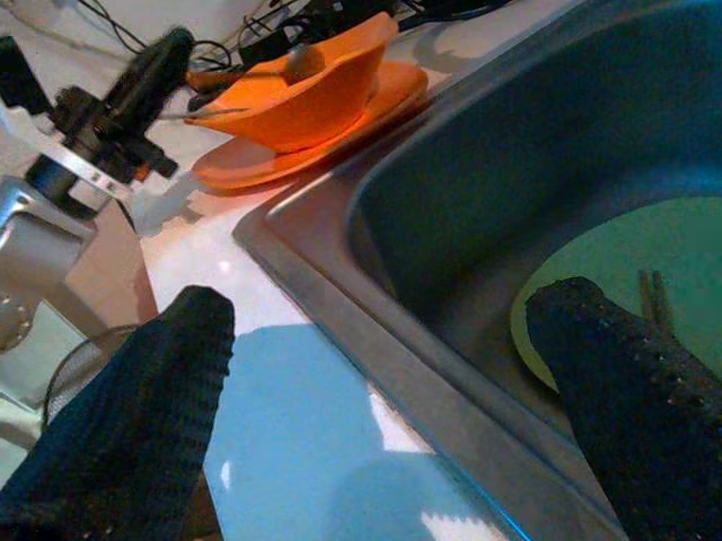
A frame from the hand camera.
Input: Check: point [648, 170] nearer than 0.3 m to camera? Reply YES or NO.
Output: NO
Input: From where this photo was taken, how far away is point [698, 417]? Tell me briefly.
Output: 0.059 m or so.
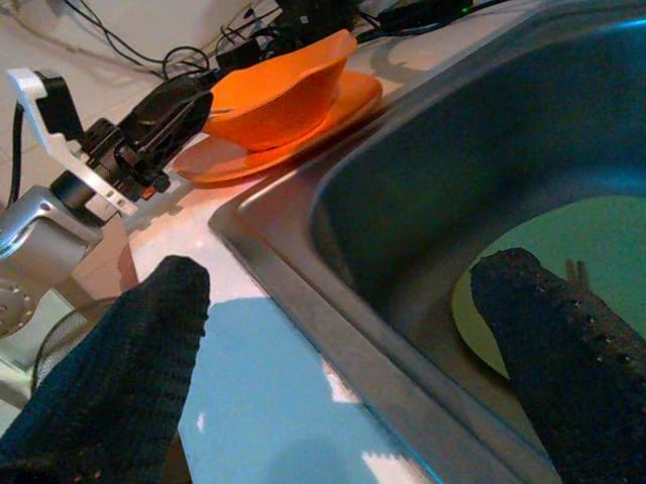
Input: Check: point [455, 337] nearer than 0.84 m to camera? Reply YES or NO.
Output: YES
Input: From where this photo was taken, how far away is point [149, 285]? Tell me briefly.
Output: 0.082 m or so.
